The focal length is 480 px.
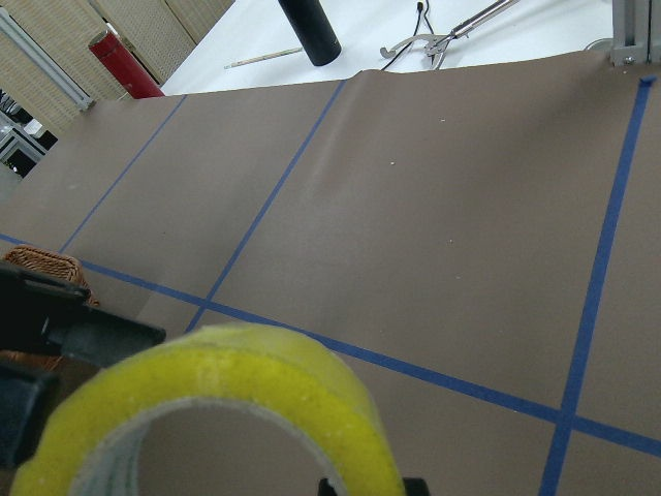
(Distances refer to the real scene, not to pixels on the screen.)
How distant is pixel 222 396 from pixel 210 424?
1.237ft

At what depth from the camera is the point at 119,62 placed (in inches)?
42.62

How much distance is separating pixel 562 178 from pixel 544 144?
0.052 m

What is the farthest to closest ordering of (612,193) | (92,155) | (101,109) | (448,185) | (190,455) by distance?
(101,109)
(92,155)
(448,185)
(190,455)
(612,193)

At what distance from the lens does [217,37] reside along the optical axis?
1.392 metres

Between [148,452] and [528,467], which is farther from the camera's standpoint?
[148,452]

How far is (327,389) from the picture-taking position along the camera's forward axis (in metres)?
0.127

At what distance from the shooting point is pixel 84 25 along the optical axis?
1556 millimetres

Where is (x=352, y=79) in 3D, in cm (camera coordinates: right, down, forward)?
(3.3, -25.2, 71.7)

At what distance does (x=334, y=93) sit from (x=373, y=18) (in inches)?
16.35

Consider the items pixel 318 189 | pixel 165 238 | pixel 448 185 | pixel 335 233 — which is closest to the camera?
pixel 448 185

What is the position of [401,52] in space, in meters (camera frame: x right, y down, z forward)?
(0.133, -0.366, 0.898)

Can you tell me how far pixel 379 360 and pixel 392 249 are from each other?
12.1 cm

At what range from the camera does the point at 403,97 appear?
2.084 feet

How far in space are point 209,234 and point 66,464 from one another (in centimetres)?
54.2

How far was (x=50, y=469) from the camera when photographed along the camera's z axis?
0.411ft

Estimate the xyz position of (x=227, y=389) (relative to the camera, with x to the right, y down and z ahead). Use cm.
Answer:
(-2.7, 3.8, 12.6)

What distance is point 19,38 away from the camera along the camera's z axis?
3.472 feet

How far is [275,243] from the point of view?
0.580 meters

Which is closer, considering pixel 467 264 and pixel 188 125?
pixel 467 264

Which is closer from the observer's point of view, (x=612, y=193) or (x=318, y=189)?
(x=612, y=193)

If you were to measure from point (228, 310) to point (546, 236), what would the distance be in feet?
1.128

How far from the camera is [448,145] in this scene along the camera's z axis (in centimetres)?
54.4
